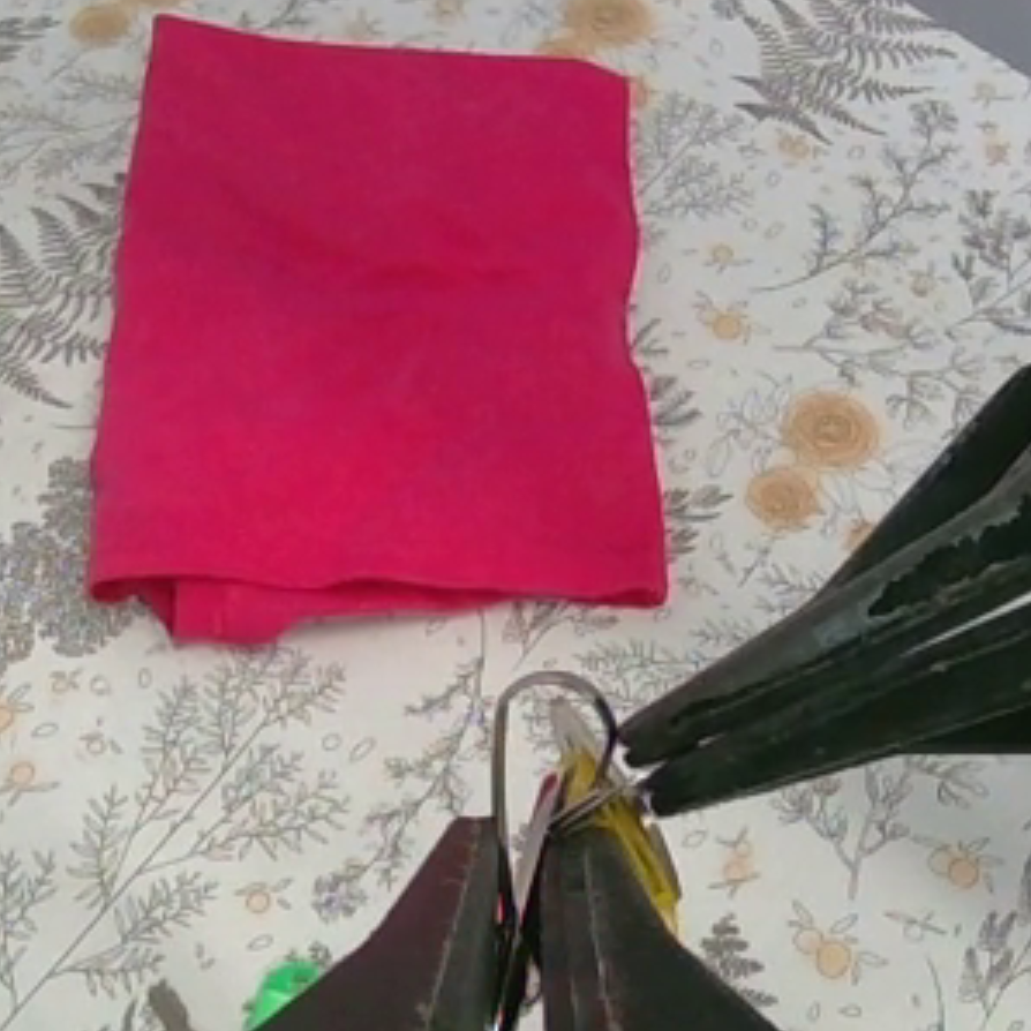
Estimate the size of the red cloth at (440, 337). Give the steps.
Actual span ≈ 20.4 cm
Edge pixels: (116, 327), (628, 344)
Span in pixels = √((628 − 116)² + (344 − 327)²) = 512 px
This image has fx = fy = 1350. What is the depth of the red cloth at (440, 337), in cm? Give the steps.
Depth = focal length × actual span / span in pixels = 1350 × 20.4 / 512 = 53.8 cm
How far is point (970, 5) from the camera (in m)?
0.686
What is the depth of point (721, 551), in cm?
51.9
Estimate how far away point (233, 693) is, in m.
0.481
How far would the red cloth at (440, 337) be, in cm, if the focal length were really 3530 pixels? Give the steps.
Depth = focal length × actual span / span in pixels = 3530 × 20.4 / 512 = 140.6 cm
